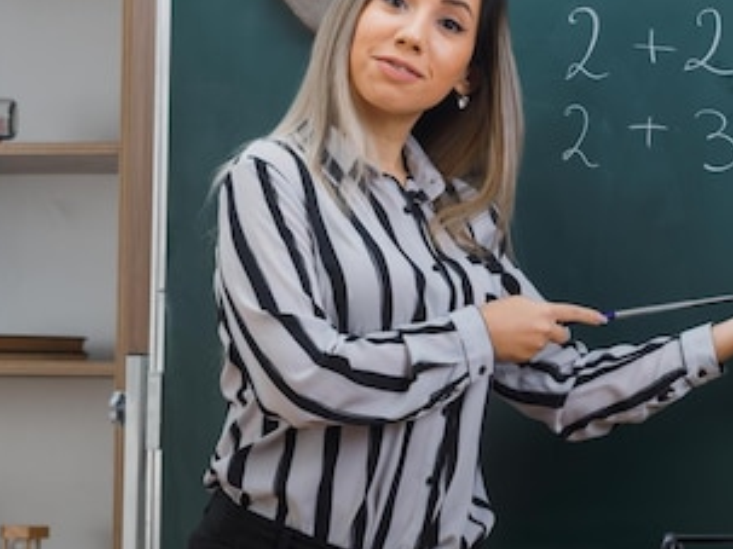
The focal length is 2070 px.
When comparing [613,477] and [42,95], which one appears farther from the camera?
[42,95]

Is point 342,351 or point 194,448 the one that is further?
point 194,448

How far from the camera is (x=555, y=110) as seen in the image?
9.39ft

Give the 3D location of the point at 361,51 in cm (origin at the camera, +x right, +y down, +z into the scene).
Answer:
(-1, -28, 257)

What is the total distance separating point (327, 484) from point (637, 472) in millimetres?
567

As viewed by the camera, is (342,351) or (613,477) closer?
(342,351)

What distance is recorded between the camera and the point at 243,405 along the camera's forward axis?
8.17 feet

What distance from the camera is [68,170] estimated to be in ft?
11.9

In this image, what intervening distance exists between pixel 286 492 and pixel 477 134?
0.56m

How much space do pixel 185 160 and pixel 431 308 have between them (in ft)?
2.15

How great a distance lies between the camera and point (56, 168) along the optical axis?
3.60 meters

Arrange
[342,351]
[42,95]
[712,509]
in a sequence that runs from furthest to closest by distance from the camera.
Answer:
1. [42,95]
2. [712,509]
3. [342,351]

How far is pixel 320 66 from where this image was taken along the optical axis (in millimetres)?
2573

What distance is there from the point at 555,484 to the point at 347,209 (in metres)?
0.58

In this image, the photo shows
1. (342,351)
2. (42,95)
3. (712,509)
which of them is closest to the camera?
(342,351)

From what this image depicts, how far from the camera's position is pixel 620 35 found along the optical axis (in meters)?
2.85

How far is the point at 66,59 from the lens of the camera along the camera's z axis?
3.70 meters

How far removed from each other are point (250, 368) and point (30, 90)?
1446mm

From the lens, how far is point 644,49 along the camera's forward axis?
284 cm

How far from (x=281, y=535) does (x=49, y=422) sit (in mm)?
1335

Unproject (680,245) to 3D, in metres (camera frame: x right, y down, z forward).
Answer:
(0.43, -0.04, 2.80)

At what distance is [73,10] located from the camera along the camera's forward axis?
3703mm

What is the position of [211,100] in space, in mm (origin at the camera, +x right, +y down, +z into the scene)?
(-222, -250, 2990)
